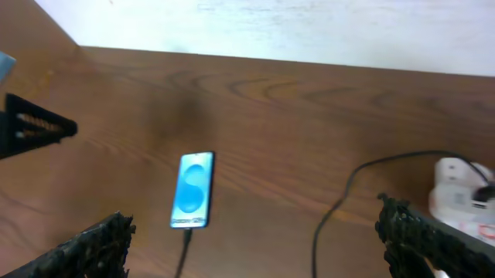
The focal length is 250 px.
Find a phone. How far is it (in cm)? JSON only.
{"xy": [193, 190], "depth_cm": 49.9}
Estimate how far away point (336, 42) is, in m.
0.542
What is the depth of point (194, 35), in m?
0.676
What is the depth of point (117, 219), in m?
0.089
